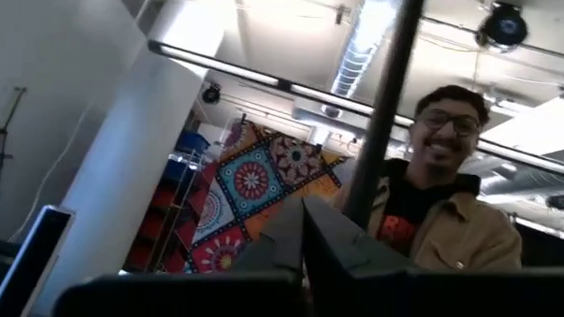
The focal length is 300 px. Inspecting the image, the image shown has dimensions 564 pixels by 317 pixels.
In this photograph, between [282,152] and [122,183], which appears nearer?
[282,152]

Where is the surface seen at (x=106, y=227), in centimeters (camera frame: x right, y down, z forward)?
(-156.2, 61.4, 265.3)

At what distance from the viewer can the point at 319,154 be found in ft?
6.17

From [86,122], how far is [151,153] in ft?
2.42

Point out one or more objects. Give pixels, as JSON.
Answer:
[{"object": "person", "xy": [436, 212]}]

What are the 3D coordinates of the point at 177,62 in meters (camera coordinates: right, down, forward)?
(-1.087, -0.999, 3.106)

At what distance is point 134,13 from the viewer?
3.08 m

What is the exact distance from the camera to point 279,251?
64 millimetres

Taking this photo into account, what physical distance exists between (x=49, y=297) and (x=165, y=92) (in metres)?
2.02

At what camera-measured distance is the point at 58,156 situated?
2.77 m

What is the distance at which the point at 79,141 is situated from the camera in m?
2.92

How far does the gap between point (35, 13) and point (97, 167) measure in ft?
4.31

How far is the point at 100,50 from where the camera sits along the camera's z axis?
2881 millimetres

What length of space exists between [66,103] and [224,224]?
85.09 inches

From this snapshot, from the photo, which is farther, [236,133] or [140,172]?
[140,172]

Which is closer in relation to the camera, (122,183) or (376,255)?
(376,255)

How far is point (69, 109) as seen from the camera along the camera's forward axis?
2.78 meters

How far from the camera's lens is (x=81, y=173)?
276.8 centimetres
